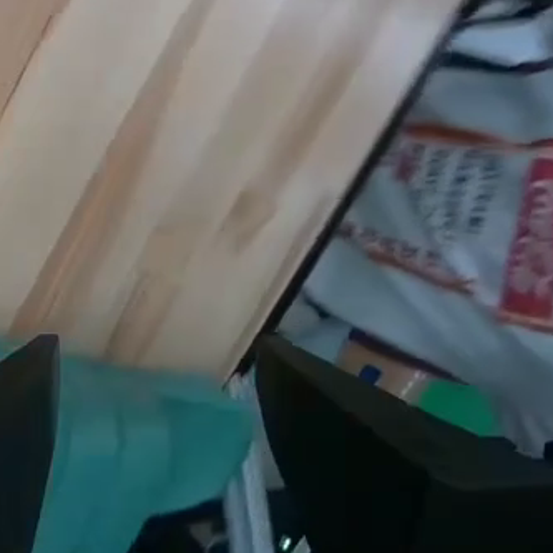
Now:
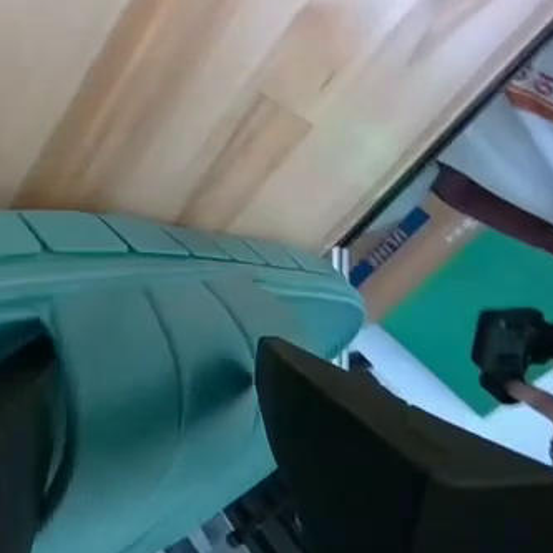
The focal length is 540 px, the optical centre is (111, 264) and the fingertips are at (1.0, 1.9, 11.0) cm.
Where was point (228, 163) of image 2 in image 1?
[133, 311]
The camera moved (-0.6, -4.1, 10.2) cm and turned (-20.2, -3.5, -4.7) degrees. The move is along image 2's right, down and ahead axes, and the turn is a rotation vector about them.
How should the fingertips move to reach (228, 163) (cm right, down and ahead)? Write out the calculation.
Same point in image 1: (133, 311)
Lens distortion: small
Corrected for the turn = (133, 311) rotated by (20.2, 3.5, 4.7) degrees = (172, 120)
Shift in x = 172 - 228 = -56 px
Pixels from centre = 172 - 111 = 61 px
Depth = (focal length * move right - pixels from centre * move ahead) / shift = (540 * (-0.6) - 61 * 10.2) / (-56) = (-324 - 622.2) / (-56) = -946.2 / (-56) = 16.9 cm
Right of the camera = (x - centre x) * depth / focal length = (228 - 111) * 16.9 / 540 = 3.7 cm
Down from the camera = (y - centre y) * depth / focal length = (163 - 264) * 16.9 / 540 = -3.2 cm
From the fingertips = (right, down, depth) - fingertips = (3.7, -3.2, 16.9) - (1.0, 1.9, 11.0) = (2.7, -5.1, 5.9) cm
If I closed now, would that point be between the fingertips? no
